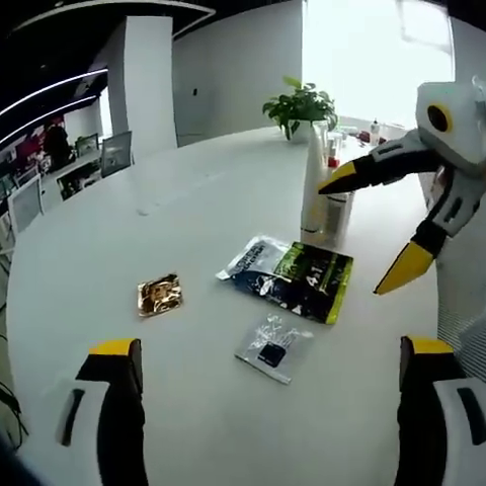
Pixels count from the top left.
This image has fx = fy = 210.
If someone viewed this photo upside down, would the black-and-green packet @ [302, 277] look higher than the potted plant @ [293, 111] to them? Yes
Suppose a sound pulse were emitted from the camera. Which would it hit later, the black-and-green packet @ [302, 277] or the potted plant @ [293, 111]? The potted plant
